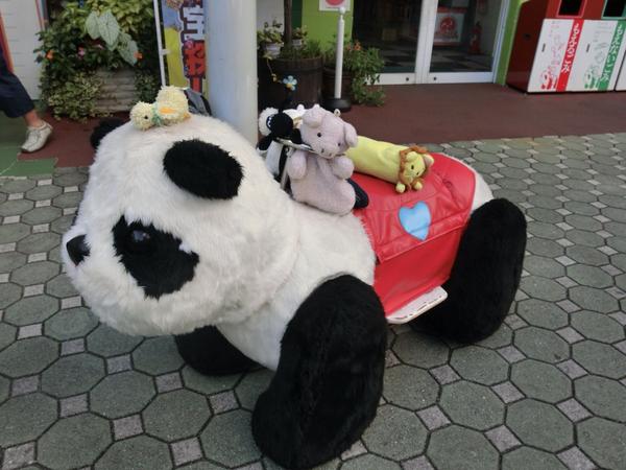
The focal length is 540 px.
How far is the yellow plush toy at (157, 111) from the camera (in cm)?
193.5
